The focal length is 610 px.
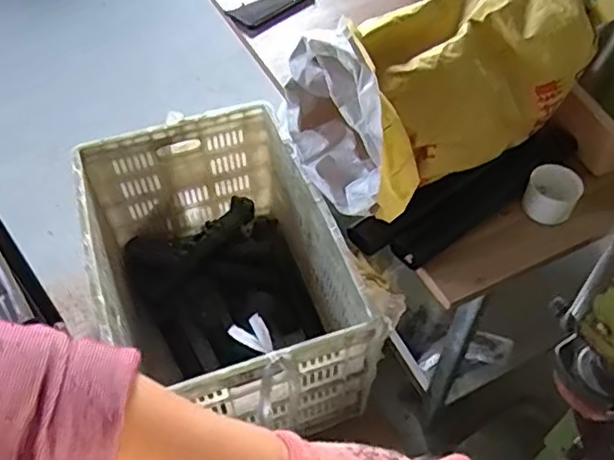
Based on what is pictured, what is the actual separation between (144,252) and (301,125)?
3.187ft

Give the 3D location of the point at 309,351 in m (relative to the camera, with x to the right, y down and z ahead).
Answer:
(0.004, 0.215, 1.081)

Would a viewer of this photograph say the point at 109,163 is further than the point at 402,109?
Yes

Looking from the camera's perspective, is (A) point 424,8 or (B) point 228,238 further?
(B) point 228,238

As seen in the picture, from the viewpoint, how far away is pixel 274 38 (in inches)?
43.79

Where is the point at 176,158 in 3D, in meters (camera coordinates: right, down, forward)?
(-0.327, -0.179, 1.523)

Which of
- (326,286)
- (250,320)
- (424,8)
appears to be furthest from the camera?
(326,286)

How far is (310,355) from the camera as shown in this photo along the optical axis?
3.602 ft

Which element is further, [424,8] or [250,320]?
[250,320]

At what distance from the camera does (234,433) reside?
0.31 metres

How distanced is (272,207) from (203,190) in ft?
0.65

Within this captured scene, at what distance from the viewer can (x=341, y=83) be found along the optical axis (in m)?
0.70

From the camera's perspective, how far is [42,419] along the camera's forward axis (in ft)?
0.92

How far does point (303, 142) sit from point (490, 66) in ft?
0.84

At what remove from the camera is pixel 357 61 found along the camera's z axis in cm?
66.0

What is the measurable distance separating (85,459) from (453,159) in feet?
1.84

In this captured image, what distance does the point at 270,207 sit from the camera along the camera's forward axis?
67.51 inches

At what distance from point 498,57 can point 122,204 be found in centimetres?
109.8

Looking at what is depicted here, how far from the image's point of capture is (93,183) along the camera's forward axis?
1.47m

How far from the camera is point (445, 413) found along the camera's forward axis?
1.34 m

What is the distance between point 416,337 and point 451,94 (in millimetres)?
880

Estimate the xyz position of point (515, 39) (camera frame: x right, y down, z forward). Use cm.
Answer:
(25.2, -23.0, 74.1)

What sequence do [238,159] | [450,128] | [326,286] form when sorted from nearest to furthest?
[450,128]
[326,286]
[238,159]
